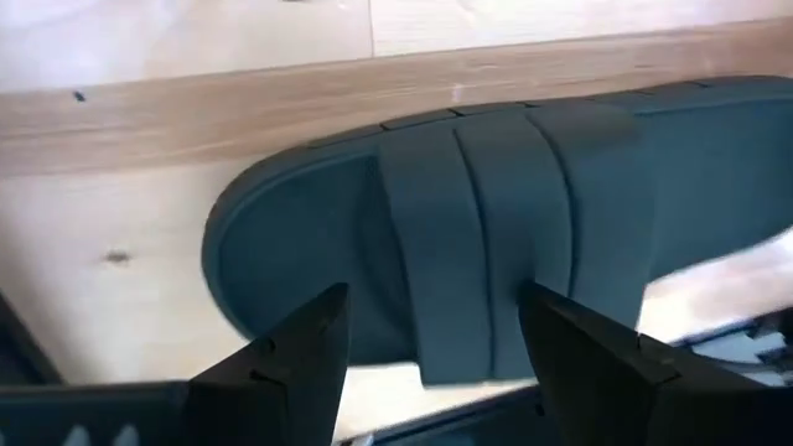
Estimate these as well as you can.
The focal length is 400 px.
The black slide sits 49 mm from the gripper's fingertips.
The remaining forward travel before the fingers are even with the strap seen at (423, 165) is 17 mm.
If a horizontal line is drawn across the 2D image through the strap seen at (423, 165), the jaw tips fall below it.
